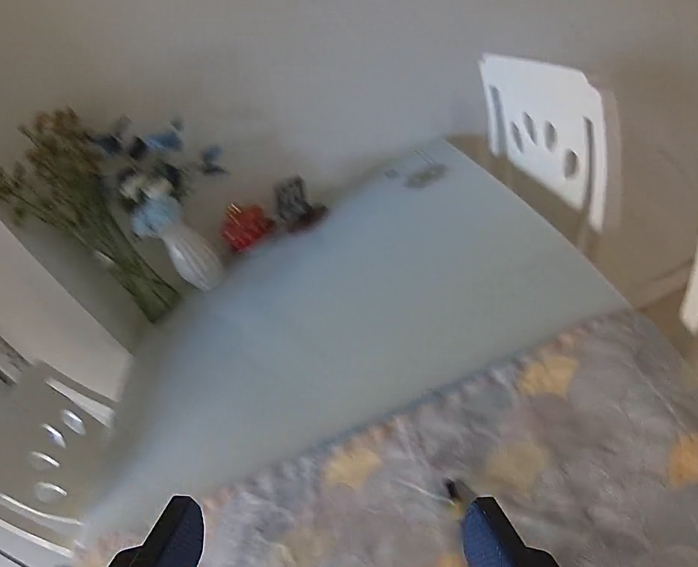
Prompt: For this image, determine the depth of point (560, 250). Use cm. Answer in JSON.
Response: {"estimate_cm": 52.0}

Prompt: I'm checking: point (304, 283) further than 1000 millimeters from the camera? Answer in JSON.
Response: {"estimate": false}

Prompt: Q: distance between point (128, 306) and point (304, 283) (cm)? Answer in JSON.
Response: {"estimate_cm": 48.6}

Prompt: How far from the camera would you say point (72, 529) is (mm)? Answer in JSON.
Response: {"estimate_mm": 621}

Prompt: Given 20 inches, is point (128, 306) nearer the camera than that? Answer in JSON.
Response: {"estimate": false}

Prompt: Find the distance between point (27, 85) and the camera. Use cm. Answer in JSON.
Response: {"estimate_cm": 76.7}

